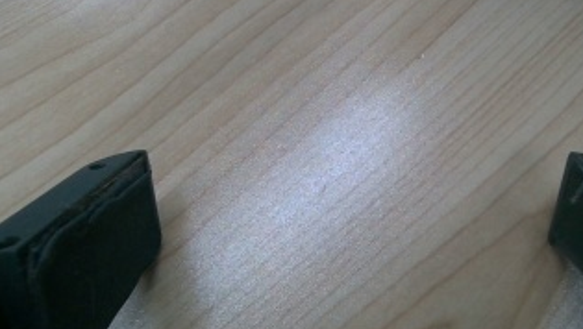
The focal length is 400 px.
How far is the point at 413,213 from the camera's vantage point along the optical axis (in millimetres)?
96

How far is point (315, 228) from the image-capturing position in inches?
3.81

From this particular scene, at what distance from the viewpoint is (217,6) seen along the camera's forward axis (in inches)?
5.00

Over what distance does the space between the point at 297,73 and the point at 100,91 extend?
2.14 inches

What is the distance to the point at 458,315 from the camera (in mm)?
86

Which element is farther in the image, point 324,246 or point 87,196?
point 324,246

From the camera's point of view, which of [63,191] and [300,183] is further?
[300,183]

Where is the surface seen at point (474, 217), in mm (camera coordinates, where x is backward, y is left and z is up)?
(-95, -45, -13)

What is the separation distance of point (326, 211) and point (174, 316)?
4.2 cm

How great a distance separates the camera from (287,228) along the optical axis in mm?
97

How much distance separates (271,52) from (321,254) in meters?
0.061

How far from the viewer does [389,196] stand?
98 mm

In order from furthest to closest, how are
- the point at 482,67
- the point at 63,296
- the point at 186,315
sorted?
the point at 482,67 > the point at 186,315 > the point at 63,296

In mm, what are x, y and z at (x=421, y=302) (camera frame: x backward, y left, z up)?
(-88, -29, -31)

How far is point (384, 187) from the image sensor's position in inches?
3.92

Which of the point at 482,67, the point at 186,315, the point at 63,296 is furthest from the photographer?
the point at 482,67

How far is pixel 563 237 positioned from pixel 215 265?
0.079 meters

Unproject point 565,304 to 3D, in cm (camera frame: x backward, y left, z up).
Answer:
(-8.5, -6.3, -3.2)

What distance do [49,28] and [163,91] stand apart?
44 mm

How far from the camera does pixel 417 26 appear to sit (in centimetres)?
12.0

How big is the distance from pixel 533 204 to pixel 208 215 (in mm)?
81

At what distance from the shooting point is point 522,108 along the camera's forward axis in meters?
0.106

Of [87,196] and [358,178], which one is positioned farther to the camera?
[358,178]
